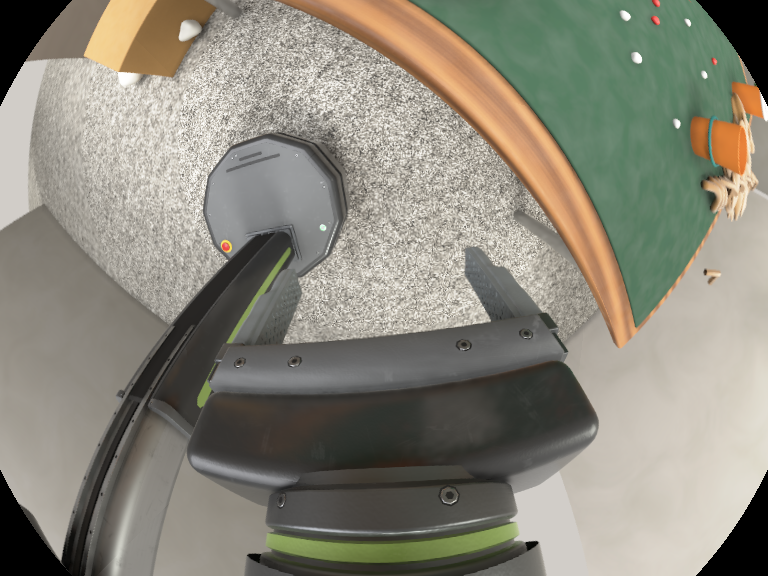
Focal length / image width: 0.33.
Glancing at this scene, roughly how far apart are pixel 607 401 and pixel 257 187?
2.011 m

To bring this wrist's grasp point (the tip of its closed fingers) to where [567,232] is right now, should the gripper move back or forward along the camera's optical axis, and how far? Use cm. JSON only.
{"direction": "forward", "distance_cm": 13.0}

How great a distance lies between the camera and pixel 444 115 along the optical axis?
2.631 ft

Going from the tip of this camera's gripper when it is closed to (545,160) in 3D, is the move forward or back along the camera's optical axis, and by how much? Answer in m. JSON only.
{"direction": "forward", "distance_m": 0.078}

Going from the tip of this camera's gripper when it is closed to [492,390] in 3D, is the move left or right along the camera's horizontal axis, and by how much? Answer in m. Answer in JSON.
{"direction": "right", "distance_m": 0.028}

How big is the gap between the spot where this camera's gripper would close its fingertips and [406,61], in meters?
0.226

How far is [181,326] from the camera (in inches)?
14.42

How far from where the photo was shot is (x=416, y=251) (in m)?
1.113

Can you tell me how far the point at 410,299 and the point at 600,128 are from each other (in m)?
1.092

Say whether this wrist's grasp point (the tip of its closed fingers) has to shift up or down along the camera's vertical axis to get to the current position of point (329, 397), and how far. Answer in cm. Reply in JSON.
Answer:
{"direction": "down", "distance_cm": 3.9}

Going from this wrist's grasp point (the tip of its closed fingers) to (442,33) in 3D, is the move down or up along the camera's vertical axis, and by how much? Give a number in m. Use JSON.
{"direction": "up", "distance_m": 0.255}

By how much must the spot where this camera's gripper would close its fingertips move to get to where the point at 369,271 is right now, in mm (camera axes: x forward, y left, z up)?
(997, 64, 64)

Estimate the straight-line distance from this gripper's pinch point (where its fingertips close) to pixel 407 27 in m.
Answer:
0.258

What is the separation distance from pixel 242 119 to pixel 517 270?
1439 mm

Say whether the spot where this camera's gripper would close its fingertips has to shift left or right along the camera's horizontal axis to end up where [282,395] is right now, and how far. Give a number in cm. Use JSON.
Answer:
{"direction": "left", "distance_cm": 2.6}

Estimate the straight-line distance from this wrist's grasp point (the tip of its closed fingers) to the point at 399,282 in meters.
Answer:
1.035

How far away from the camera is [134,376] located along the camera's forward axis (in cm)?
25.6

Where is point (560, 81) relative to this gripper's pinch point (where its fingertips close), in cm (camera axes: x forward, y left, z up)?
(1.4, -20.9, 23.1)

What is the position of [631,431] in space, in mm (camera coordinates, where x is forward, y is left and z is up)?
(765, -1359, -788)

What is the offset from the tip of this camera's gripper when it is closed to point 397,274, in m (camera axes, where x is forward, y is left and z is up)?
(1.009, -0.064, 0.051)
